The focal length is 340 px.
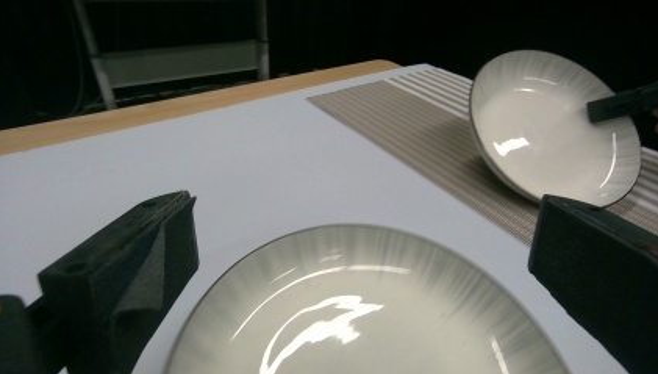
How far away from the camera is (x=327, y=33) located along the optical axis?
1.639 meters

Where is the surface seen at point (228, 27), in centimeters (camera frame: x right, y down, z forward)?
(-47.8, -76.1, 161.5)

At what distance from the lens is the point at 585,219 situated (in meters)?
0.074

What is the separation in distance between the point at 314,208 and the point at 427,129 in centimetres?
20.7

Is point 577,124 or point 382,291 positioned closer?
point 382,291

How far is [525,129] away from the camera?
36.4 cm

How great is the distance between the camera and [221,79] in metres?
1.727

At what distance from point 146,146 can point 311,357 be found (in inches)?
10.78

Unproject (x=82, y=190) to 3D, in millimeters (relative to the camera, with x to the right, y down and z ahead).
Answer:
(-208, 3, 283)

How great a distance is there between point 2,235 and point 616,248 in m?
0.337

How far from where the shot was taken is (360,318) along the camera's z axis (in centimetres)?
20.0

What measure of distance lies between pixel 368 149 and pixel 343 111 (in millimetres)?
91

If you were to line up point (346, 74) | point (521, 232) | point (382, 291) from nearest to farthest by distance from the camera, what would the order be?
1. point (382, 291)
2. point (521, 232)
3. point (346, 74)

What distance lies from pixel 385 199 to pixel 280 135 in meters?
0.147

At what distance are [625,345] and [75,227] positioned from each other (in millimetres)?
308

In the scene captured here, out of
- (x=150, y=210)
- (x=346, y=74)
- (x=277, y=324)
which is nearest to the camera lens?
(x=150, y=210)

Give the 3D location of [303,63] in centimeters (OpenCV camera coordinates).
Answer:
(-13.8, -67.9, 186.7)

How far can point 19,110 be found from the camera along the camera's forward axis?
1267 mm

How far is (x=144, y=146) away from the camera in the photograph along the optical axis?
34.2 cm

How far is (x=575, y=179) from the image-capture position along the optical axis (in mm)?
336

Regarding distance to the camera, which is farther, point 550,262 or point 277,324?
point 277,324

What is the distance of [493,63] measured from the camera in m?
0.363

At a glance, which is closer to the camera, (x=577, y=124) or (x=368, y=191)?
(x=368, y=191)
